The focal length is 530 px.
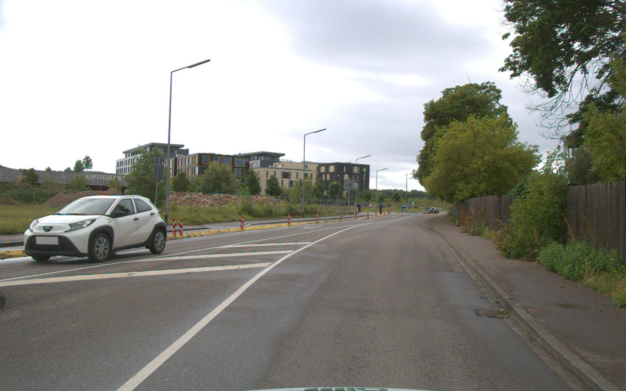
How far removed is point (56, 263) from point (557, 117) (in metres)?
24.7

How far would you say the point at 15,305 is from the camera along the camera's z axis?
22.0 ft

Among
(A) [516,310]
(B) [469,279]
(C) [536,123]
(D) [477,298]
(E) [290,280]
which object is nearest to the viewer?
(A) [516,310]

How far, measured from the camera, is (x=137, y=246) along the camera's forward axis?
44.1 ft

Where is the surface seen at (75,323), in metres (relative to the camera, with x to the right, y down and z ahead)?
(-2.78, 1.44, 6.05)

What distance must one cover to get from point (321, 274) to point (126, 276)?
3.88 metres

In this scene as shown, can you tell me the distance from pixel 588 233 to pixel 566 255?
44.3 inches

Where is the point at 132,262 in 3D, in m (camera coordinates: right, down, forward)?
(-4.14, 1.49, 11.72)

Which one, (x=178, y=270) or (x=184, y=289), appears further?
(x=178, y=270)

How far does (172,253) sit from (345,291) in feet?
21.6

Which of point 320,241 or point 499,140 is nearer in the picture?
point 320,241

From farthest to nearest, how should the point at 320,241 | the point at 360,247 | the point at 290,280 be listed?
the point at 320,241
the point at 360,247
the point at 290,280

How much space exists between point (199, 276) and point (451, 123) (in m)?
38.0

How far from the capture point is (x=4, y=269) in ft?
34.1

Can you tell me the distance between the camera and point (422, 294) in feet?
30.8

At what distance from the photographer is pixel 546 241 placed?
14499mm

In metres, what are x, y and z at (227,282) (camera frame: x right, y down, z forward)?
(-1.64, 1.56, 9.52)

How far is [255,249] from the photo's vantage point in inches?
626

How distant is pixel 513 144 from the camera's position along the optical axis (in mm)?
44641

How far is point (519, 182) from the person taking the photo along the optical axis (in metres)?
18.0

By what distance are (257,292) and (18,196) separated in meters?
77.5

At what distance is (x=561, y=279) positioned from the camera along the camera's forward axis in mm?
10884

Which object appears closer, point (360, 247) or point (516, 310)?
point (516, 310)
